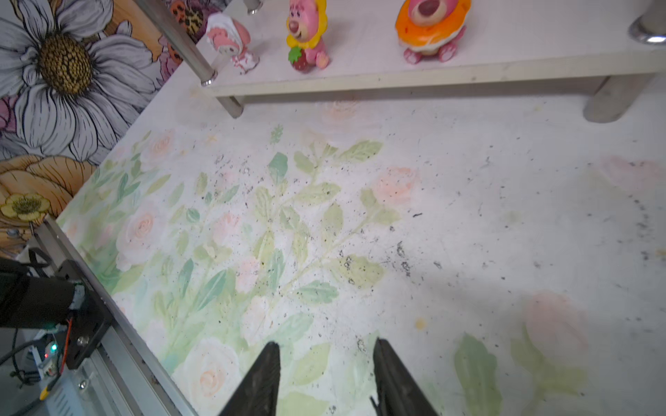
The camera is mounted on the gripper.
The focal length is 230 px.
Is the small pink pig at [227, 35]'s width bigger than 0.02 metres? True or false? true
